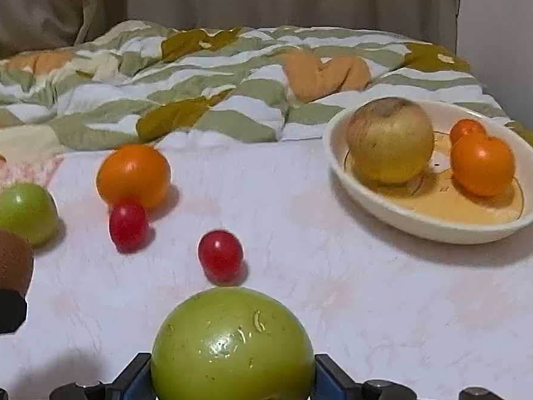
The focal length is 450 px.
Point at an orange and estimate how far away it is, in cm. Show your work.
Location: (134, 172)
Edge pixels: (97, 174), (169, 177)
Span in pixels = sqrt((169 - 97)^2 + (177 - 174)^2) = 72 px
Real span: about 5.7 cm
Distance = focal length * real span / span in pixels = 450 * 5.7 / 72 = 35.6 cm
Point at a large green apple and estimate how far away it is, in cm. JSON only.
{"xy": [231, 365], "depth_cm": 11.4}
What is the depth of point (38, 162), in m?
0.436
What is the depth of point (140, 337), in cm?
26.9
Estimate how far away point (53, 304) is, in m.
0.294
